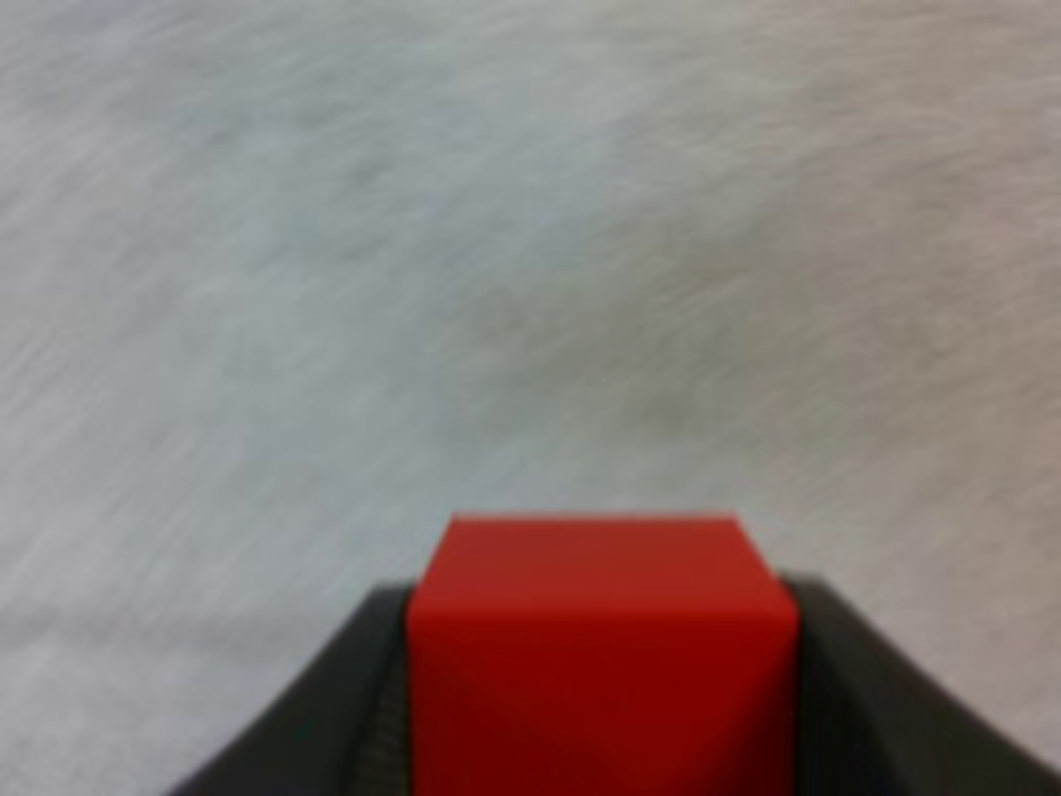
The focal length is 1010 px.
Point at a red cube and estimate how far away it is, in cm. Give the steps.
Location: (599, 655)
Edges: (410, 656), (794, 656)
Span in the image = 794 - 410 = 384 px
Actual span: about 4.0 cm
Distance from the camera = focal length * actual span / span in the image = 1010 * 4.0 / 384 = 10.5 cm
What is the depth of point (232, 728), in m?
0.271
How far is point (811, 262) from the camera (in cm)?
26.2
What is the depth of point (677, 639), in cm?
10.3
